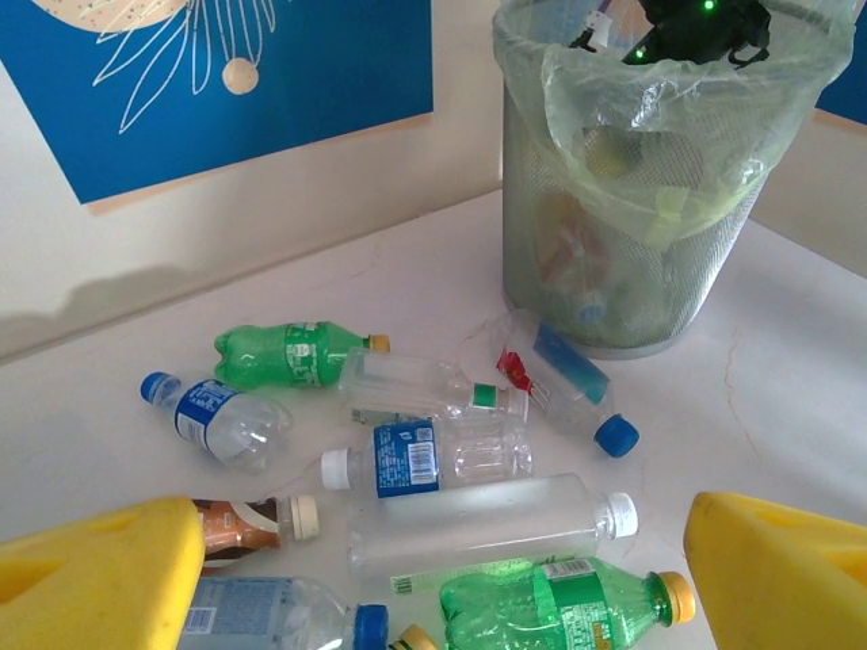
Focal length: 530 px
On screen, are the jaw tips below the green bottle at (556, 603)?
No
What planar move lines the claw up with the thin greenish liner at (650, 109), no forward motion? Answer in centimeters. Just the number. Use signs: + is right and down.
(+13.5, -4.9)
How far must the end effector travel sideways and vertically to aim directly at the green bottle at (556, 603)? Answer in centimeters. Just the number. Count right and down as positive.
(+7.0, +21.6)
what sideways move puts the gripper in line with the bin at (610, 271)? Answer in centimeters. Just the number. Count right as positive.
+14.6
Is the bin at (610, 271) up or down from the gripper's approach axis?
down
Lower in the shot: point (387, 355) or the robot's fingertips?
The robot's fingertips
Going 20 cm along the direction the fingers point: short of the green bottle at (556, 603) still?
No
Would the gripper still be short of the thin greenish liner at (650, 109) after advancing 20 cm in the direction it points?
Yes
